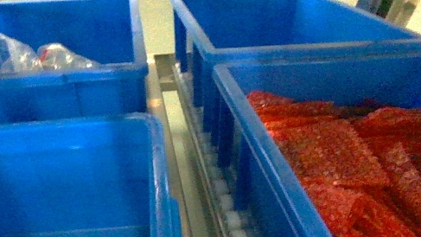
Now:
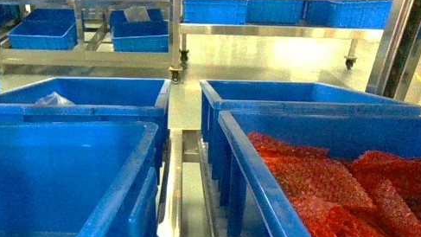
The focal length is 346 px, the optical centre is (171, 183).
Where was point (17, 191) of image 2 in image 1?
[1, 198]
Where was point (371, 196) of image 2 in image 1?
[383, 166]
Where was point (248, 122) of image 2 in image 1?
[247, 77]
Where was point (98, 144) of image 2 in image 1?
[89, 144]
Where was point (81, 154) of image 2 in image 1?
[70, 155]
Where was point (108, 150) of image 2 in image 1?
[102, 149]
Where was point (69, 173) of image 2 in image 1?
[59, 175]
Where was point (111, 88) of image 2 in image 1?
[66, 12]
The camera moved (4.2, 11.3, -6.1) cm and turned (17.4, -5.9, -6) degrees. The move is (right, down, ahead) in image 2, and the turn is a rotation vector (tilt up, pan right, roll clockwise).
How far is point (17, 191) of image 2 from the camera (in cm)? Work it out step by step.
In image 1: (1, 198)
Lens distortion: small
Without the rotation = (1, 198) rotated by (-17.4, 5.9, 6) degrees = (30, 288)
Disparity in y = 288 - 191 = 97 px
Pixels from centre = 288 - 183 = 105 px
Depth = (focal length × move down - pixels from centre × move ahead) / disparity = (346 × 11.3 - 105 × (-6.1)) / 97 = (3909.8 - (-640.5)) / 97 = 4550.3 / 97 = 46.9 cm
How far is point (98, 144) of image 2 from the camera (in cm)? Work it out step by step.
In image 1: (89, 144)
Lens distortion: small
Without the rotation = (89, 144) rotated by (-17.4, 5.9, 6) degrees = (124, 243)
Disparity in y = 243 - 144 = 99 px
Pixels from centre = 243 - 183 = 60 px
Depth = (focal length × move down - pixels from centre × move ahead) / disparity = (346 × 11.3 - 60 × (-6.1)) / 99 = (3909.8 - (-366)) / 99 = 4275.8 / 99 = 43.2 cm
